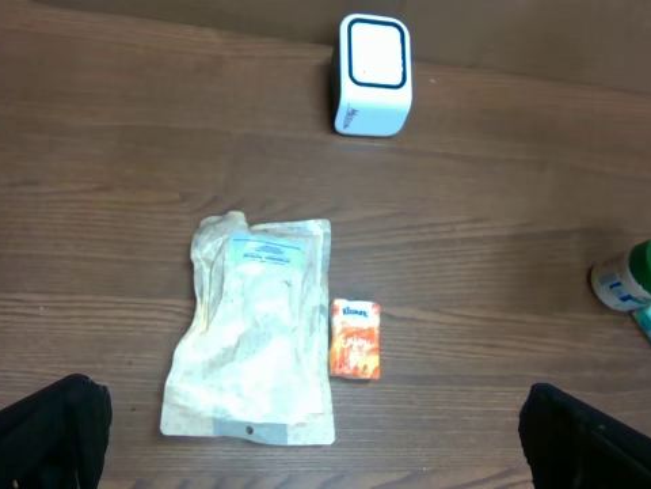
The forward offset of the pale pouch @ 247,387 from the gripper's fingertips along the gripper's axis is 9.1 inches.
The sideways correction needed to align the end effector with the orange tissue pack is 1.8 inches right.
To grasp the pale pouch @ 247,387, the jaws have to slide left.
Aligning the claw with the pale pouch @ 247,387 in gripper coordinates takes 2.3 inches left and 8.6 inches down.
